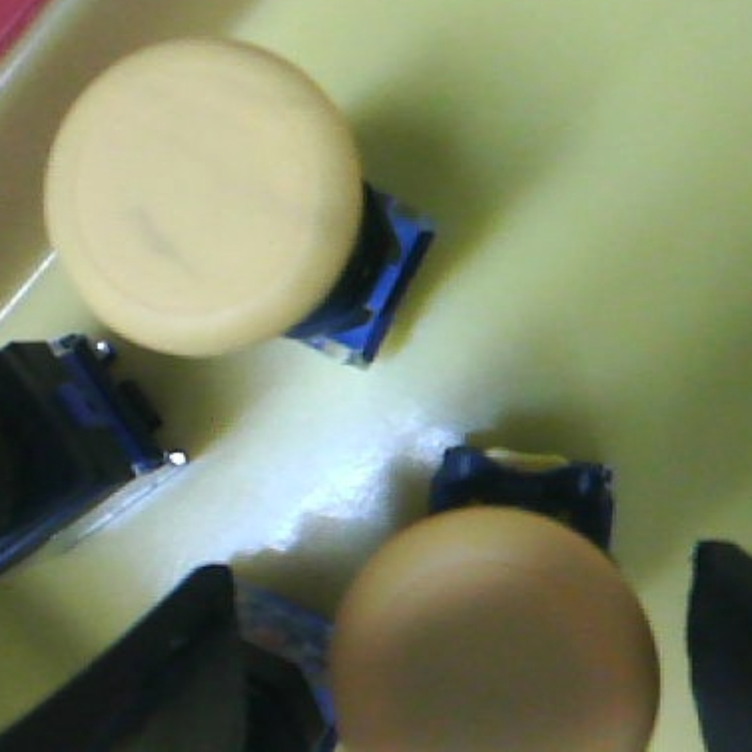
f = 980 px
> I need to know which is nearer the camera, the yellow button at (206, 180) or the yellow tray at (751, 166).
The yellow button.
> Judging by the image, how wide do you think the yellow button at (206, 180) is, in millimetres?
About 39 mm.
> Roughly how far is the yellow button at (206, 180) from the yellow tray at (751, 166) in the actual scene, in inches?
About 4.3 in.
